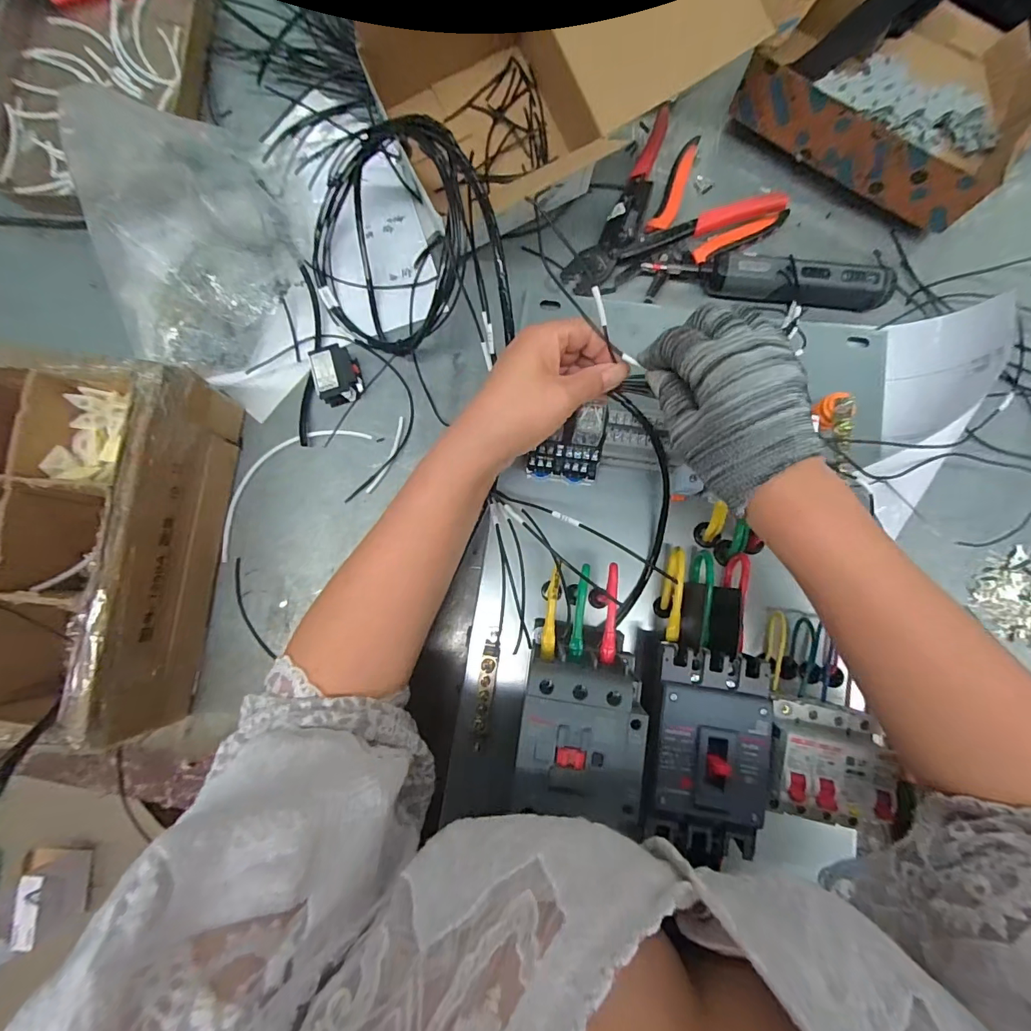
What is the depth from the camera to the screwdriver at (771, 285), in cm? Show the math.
Opposite edges: (646, 267), (894, 290)
Actual size across the view ≈ 22.3 cm
Apparent size = √((894 − 646)² + (290 − 267)²) = 249 px
Focal length ≈ 450 px
Distance from the camera = focal length × actual size ÷ apparent size = 450 × 22.3 ÷ 249 = 40.3 cm
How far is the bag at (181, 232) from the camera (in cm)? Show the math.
Opposite edges: (112, 89), (209, 378)
Actual size across the view ≈ 25.4 cm
Apparent size = √((209 − 112)² + (378 − 89)²) = 305 px
Distance from the camera = focal length × actual size ÷ apparent size = 450 × 25.4 ÷ 305 = 37.5 cm
